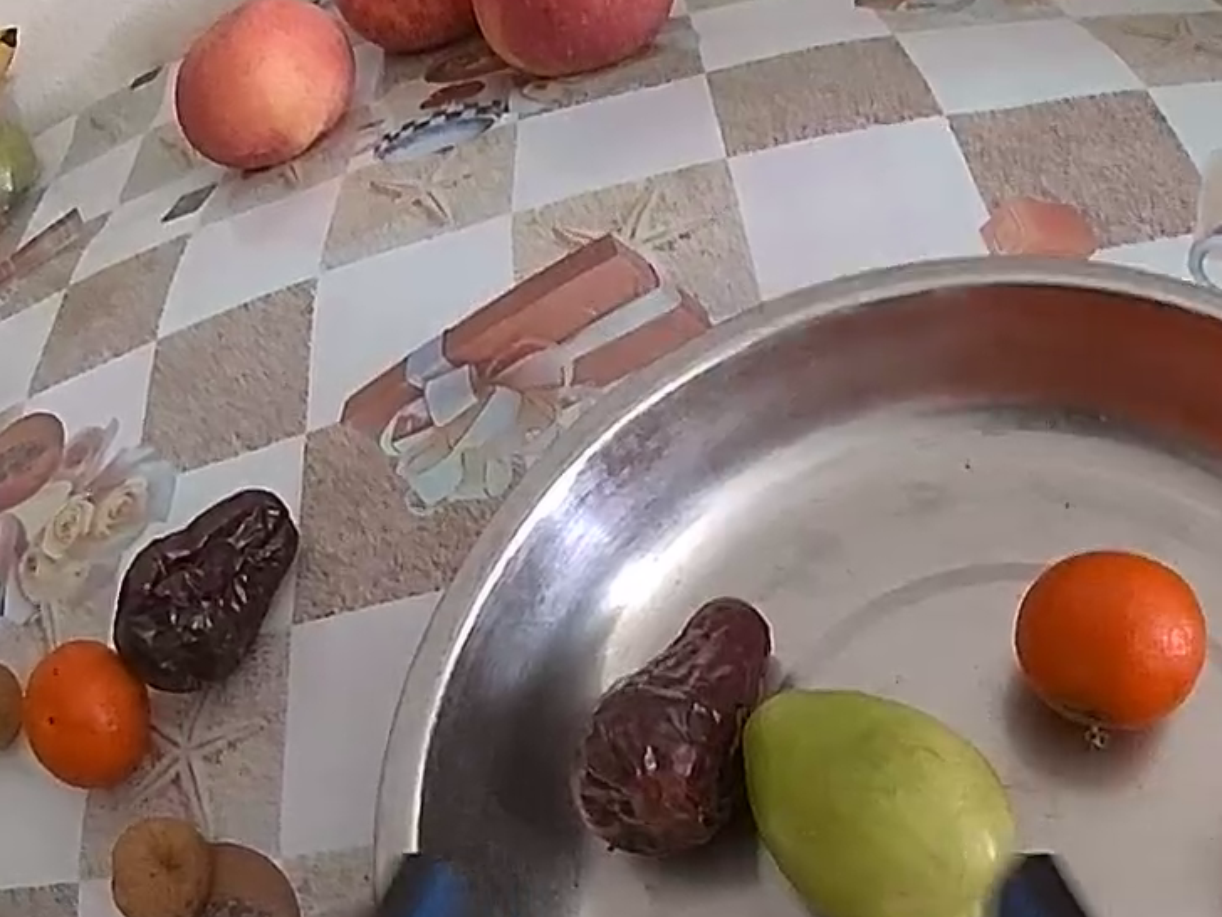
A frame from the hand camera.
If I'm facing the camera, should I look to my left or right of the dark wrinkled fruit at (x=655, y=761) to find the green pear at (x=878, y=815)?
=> Left.
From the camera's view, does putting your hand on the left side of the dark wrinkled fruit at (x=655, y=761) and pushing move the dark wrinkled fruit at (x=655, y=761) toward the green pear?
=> Yes.
